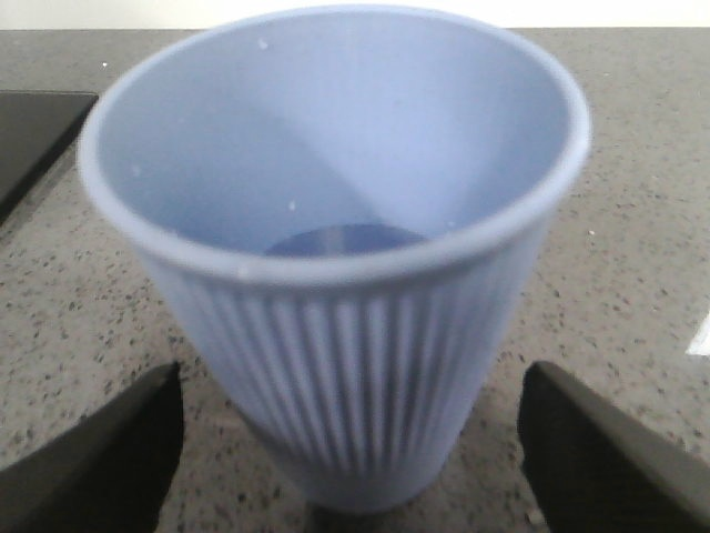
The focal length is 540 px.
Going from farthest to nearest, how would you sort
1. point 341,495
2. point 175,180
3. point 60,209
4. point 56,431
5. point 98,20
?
point 98,20
point 60,209
point 56,431
point 341,495
point 175,180

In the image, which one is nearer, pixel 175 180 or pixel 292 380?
pixel 292 380

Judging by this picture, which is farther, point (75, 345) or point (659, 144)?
point (659, 144)

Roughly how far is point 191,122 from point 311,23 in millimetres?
35

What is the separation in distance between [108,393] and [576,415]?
148 millimetres

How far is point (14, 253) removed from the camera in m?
0.23

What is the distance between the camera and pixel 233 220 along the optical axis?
0.13m

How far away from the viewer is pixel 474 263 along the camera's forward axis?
0.07m

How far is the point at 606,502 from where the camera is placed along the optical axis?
8.2 centimetres

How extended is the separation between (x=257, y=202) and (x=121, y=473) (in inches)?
2.80

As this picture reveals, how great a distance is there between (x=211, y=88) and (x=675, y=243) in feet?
0.62

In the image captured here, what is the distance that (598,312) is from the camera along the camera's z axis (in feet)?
0.63

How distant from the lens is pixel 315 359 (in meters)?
0.08

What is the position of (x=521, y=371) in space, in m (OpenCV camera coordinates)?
(0.053, 0.038, 0.177)

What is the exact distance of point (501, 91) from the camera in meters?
0.11

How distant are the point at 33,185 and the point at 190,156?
0.637 ft

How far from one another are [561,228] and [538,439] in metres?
0.14

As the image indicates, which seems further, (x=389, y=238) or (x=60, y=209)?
(x=60, y=209)

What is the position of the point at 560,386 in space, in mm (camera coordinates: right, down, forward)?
(36, 23, 97)

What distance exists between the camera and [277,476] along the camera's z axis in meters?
0.15

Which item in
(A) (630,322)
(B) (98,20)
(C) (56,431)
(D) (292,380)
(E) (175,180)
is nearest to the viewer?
(D) (292,380)

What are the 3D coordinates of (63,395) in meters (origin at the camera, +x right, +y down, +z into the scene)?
(-0.096, 0.046, 0.178)

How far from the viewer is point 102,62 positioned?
0.36 m
